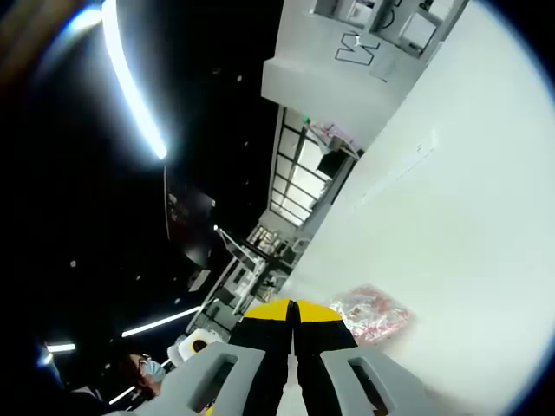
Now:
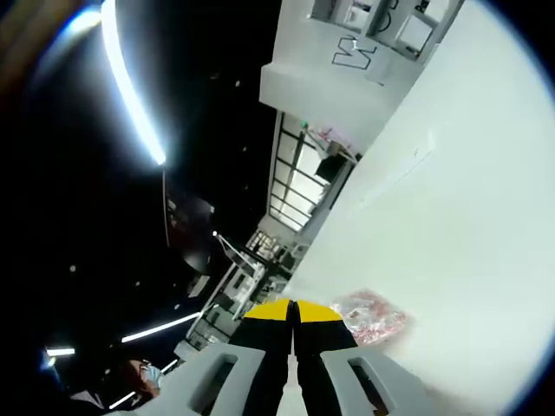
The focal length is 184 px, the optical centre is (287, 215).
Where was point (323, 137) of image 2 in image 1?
[326, 132]
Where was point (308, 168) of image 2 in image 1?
[309, 163]
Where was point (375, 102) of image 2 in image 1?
[377, 99]
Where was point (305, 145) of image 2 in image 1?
[307, 140]
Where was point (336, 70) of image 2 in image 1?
[339, 66]
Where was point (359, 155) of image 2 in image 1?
[361, 151]
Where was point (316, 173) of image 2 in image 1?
[318, 168]
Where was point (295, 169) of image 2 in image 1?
[296, 164]
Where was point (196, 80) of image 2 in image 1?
[198, 74]
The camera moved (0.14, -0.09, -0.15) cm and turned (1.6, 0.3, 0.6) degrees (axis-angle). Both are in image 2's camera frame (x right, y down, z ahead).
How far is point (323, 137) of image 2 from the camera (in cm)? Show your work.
In image 1: (326, 132)
Lens distortion: too large to triangulate
Depth by eye ≈ 249.2 cm
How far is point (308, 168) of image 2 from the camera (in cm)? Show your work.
In image 1: (309, 163)
Lens distortion: small
Corrected for the turn = (309, 163) rotated by (-1.6, -0.3, -0.6) degrees = (307, 168)
Disparity in x = 307 - 308 = -1 px, too small to triangulate
Depth by eye ≈ 421.0 cm
